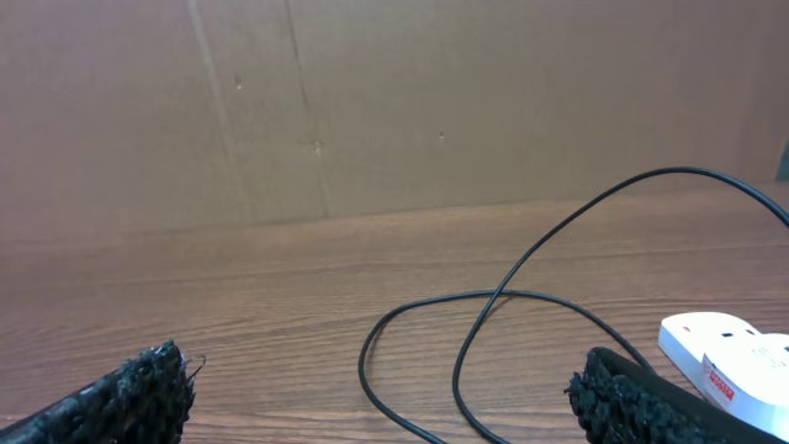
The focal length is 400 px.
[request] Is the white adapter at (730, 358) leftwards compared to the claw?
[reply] no
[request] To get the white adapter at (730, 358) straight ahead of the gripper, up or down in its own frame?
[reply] down
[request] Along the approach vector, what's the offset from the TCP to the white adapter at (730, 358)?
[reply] 0.119m
